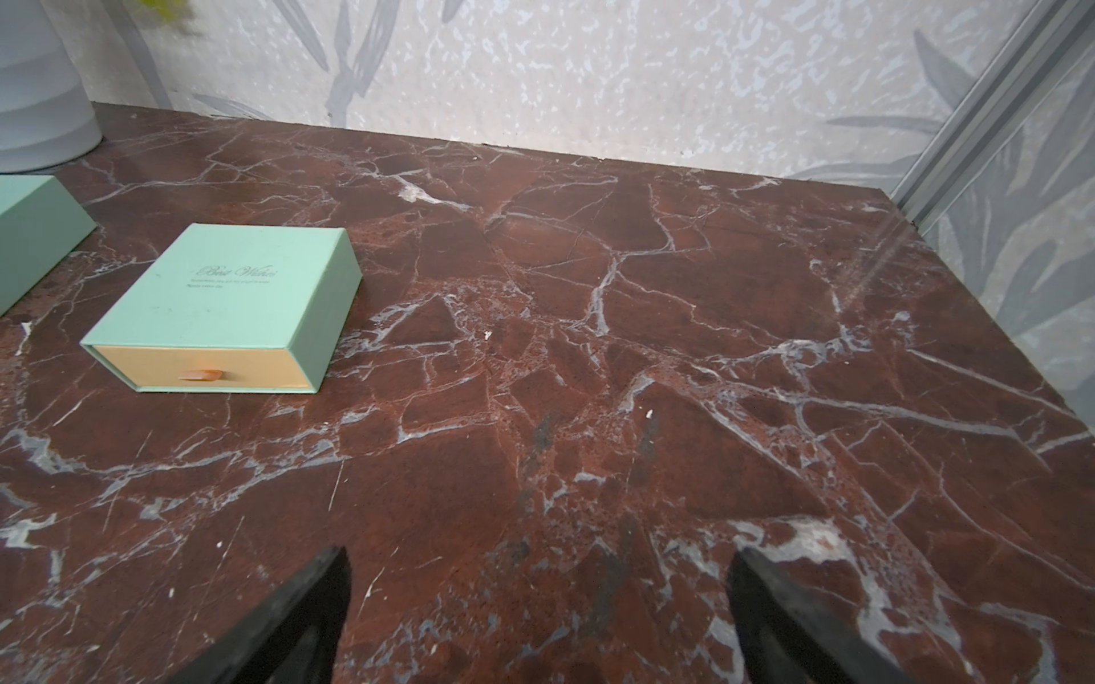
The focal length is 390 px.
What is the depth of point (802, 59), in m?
0.338
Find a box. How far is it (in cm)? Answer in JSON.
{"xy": [230, 319], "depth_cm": 18.5}
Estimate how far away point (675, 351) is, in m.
0.235
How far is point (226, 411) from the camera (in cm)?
19.5
